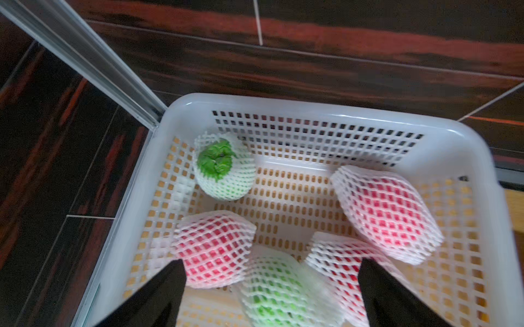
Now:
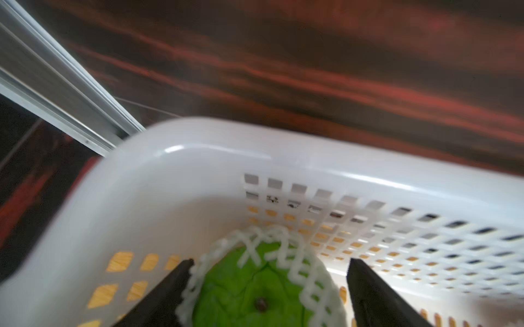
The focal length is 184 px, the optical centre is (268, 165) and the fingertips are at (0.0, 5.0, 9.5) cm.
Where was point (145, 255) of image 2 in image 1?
[183, 142]
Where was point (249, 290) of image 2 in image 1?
[218, 152]
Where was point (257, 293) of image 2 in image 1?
[221, 153]
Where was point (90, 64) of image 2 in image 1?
[140, 74]
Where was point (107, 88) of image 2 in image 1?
[148, 86]
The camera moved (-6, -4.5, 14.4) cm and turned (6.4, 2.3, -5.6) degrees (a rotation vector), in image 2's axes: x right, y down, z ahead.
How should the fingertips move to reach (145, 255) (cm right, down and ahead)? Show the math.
In image 1: (183, 142)
Lens distortion: small, but non-square pixels can throw off triangulation
Depth by eye: about 7.7 cm
Right of the camera: about -5.2 cm
Down from the camera: about 3.6 cm
Offset = (right, down, depth) - fingertips = (-5.2, 3.6, 7.7) - (0.0, 5.0, 9.5) = (-5.2, -1.4, -1.8) cm
Between the fingers? no
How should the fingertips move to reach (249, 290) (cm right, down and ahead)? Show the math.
In image 1: (218, 152)
Lens distortion: small
Corrected for the turn = (218, 152) rotated by (-6.4, -2.3, 5.6) degrees = (211, 167)
Parallax in y = 167 - 290 = -123 px
Pixels from centre = 167 - 165 = 2 px
Depth = (focal length * move down - pixels from centre * move ahead) / parallax = (184 * (-4.5) - 2 * 14.4) / (-123) = (-828 - 28.8) / (-123) = -856.8 / (-123) = 7.0 cm
Right of the camera: about -0.7 cm
Down from the camera: about 4.5 cm
Offset = (right, down, depth) - fingertips = (-0.7, 4.5, 7.0) - (0.0, 5.0, 9.5) = (-0.7, -0.5, -2.5) cm
Between the fingers? maybe
